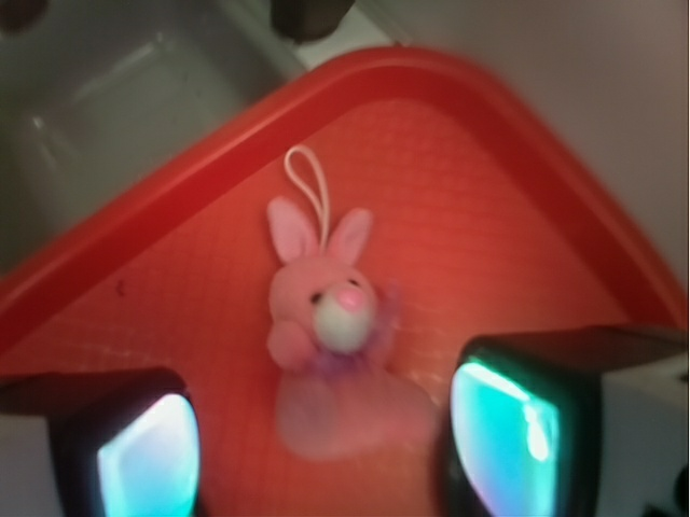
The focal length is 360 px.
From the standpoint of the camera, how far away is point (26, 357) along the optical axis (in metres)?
0.130

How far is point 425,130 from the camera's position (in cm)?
16.4

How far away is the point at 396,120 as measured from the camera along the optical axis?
0.165 metres
